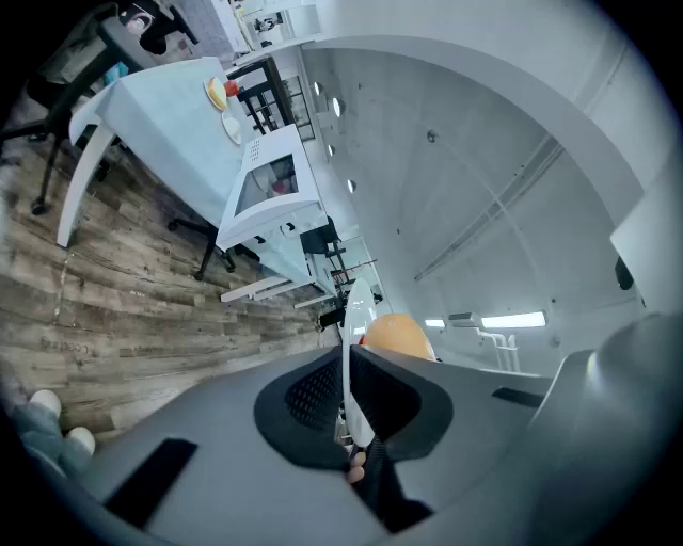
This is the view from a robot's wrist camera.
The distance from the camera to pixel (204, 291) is 96.5 cm.
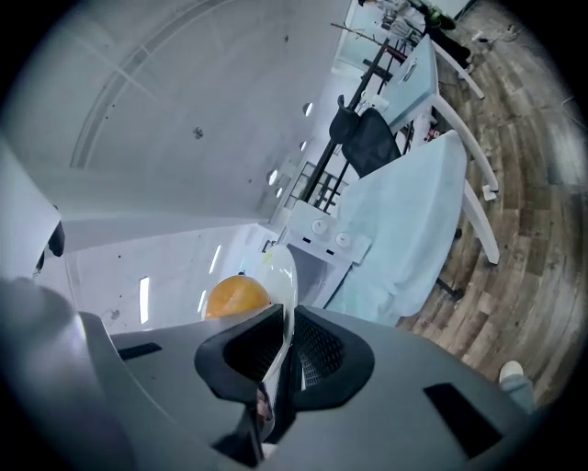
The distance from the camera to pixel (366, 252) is 38.9 cm.
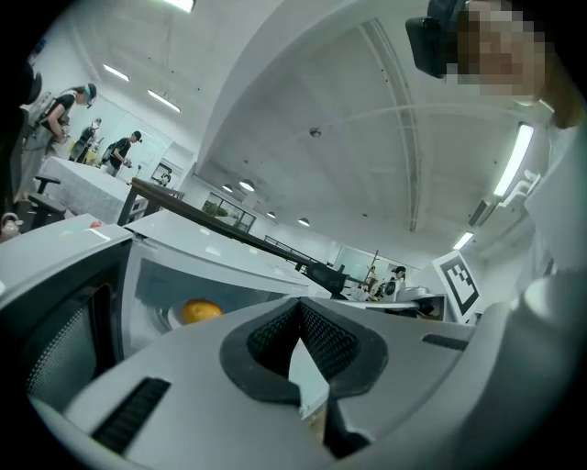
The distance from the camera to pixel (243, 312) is 7.9 cm.
